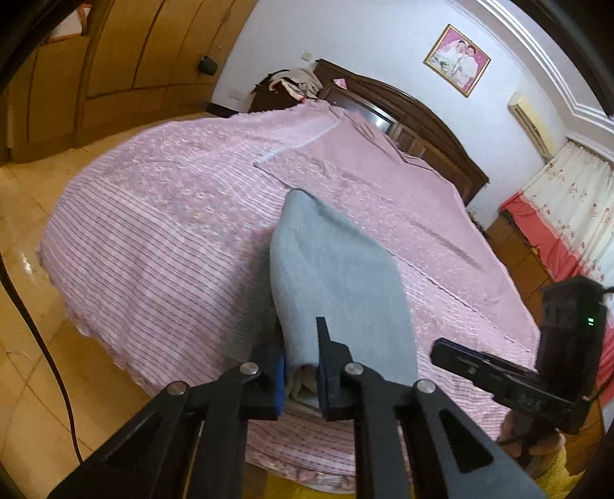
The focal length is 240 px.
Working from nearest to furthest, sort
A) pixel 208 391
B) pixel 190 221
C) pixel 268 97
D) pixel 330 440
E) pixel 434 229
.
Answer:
pixel 208 391, pixel 330 440, pixel 190 221, pixel 434 229, pixel 268 97

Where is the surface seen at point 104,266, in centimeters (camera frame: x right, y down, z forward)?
(-21.0, 0.4, 19.4)

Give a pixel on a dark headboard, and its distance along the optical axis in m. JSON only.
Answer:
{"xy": [419, 127], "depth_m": 1.999}

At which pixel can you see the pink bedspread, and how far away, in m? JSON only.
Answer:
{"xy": [154, 230], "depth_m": 0.213}

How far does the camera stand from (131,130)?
130.0 centimetres

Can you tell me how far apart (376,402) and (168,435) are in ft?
0.208

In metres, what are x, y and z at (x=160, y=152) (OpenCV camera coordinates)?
(-0.187, -0.152, 0.258)

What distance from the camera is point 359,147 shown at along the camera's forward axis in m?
1.133

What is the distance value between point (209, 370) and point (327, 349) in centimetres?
13.4

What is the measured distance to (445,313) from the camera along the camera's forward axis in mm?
349

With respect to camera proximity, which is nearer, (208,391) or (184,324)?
(208,391)

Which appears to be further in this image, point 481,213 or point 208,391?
point 481,213

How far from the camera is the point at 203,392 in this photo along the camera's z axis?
0.067 metres

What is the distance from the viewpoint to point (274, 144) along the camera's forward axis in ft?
1.529

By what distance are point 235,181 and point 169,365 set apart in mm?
244

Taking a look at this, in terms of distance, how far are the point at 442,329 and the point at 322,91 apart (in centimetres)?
244.5

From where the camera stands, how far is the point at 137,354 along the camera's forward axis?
0.185 m

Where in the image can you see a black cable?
(40, 339)

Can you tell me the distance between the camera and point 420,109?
73.60 inches

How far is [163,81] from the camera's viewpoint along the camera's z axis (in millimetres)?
1211
